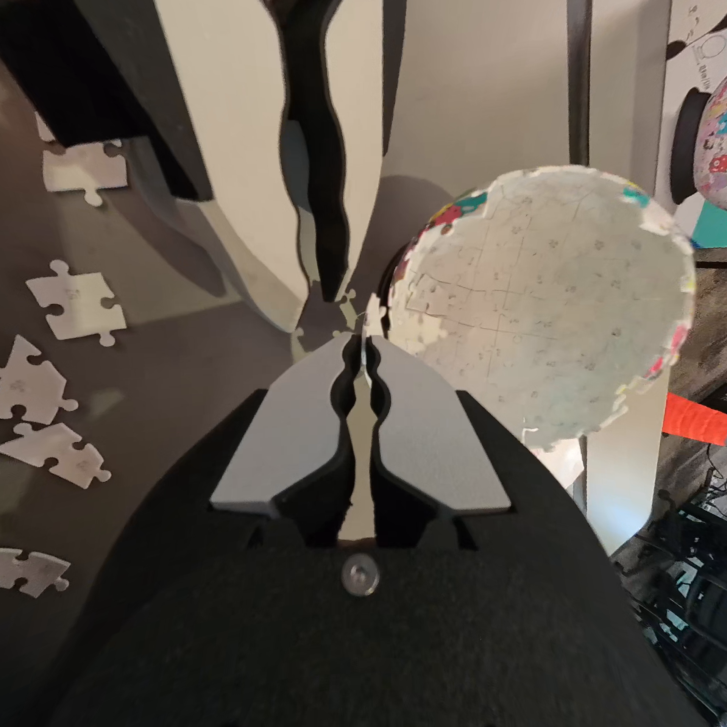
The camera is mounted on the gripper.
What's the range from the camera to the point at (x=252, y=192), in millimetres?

It's roughly 76 mm from the lens.

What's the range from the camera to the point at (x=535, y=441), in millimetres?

It's roughly 162 mm from the lens.

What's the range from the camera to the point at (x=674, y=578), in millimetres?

It's roughly 2766 mm from the lens.

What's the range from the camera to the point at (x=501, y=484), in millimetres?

It's roughly 68 mm from the lens.

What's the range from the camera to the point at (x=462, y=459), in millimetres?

It's roughly 73 mm from the lens.

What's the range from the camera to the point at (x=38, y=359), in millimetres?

It's roughly 141 mm from the lens.

